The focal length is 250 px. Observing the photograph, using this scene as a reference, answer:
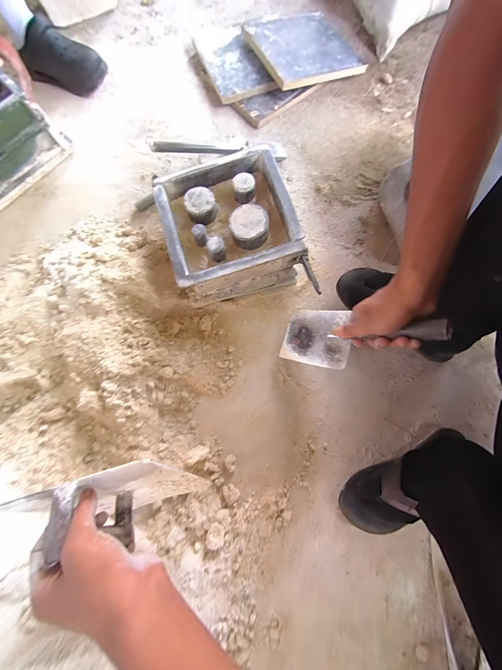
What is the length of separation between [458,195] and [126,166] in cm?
70.4

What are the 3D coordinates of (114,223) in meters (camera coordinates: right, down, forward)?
(-0.323, -0.262, 0.591)

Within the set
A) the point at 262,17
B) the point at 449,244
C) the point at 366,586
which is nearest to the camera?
the point at 449,244

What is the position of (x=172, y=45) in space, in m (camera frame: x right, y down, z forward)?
(-0.215, -0.791, 0.685)

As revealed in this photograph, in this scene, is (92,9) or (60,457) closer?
(60,457)

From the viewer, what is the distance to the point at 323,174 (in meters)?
0.607

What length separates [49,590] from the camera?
0.195m

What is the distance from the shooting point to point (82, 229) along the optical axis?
0.574 m

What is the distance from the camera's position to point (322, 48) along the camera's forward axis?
0.625 meters

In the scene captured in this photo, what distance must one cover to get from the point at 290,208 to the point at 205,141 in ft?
1.175

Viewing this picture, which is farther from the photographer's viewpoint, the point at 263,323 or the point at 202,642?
the point at 263,323

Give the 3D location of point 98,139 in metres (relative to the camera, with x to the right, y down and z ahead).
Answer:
(-0.385, -0.493, 0.631)

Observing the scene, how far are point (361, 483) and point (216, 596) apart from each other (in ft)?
1.045

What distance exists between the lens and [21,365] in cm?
47.9

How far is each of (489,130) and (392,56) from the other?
0.749 metres

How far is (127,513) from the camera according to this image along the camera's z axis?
0.301 meters

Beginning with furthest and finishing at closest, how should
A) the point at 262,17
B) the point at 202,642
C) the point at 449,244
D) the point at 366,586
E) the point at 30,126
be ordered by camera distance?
the point at 262,17
the point at 30,126
the point at 366,586
the point at 449,244
the point at 202,642

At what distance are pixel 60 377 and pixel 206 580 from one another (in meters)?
0.450

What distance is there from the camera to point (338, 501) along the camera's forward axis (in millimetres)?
471

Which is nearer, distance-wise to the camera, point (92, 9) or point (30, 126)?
point (30, 126)

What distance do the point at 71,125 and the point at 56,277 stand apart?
0.433m

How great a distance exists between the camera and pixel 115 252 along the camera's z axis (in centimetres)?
54.4

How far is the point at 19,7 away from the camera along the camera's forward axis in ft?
1.796
